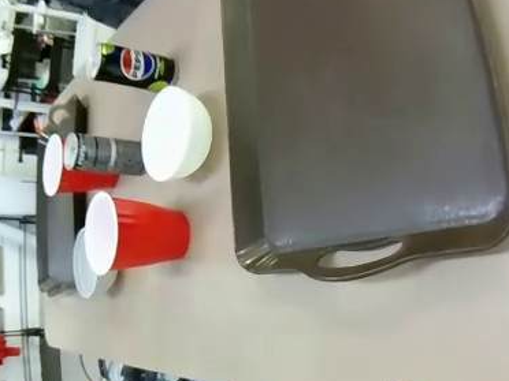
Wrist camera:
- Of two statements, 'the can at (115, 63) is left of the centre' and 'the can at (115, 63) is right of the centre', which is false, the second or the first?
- the second
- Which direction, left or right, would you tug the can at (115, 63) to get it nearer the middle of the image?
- right
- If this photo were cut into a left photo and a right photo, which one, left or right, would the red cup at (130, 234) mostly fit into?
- left
